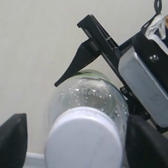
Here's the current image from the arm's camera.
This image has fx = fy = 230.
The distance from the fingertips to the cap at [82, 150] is 1.0 cm.
